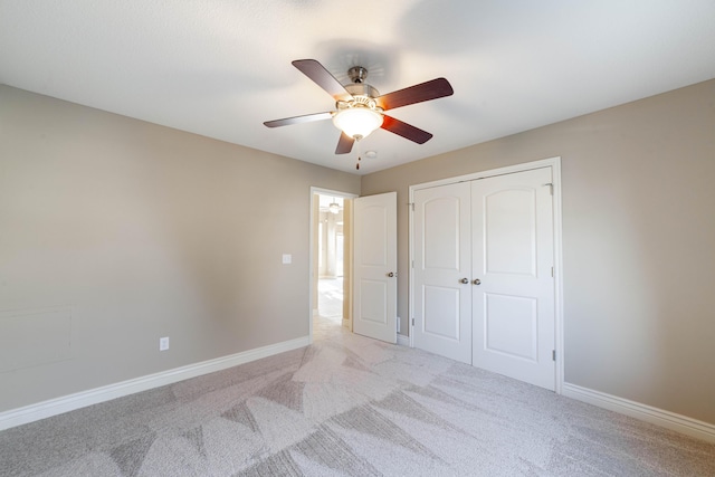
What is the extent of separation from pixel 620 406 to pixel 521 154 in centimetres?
232

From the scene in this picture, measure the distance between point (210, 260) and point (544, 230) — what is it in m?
3.38

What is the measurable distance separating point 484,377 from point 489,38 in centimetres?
290

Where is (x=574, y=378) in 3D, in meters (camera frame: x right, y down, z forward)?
(1.92, 1.23, 2.49)

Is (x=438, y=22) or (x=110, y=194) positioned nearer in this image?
(x=438, y=22)

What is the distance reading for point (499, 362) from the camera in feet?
9.69

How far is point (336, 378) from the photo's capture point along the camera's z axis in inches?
111

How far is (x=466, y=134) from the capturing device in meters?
2.93

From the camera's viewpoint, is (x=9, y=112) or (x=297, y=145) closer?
(x=9, y=112)

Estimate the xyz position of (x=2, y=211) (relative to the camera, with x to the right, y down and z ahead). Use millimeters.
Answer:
(-2571, -194, 2045)

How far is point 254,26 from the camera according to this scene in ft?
4.98

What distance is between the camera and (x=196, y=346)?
2.89 meters

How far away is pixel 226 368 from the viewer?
10.0 ft

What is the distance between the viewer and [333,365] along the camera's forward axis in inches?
123

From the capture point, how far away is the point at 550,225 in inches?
104

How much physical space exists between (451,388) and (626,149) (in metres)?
2.52

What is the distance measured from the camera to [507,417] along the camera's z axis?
2.20 m

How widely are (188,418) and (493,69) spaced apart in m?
3.33

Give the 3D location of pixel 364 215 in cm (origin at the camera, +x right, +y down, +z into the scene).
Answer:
(11, -36, 431)

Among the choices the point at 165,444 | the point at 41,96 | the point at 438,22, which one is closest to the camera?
the point at 438,22

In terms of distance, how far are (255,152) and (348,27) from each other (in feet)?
7.17

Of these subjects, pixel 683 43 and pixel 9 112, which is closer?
pixel 683 43

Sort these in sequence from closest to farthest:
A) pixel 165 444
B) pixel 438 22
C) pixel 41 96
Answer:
pixel 438 22 < pixel 165 444 < pixel 41 96
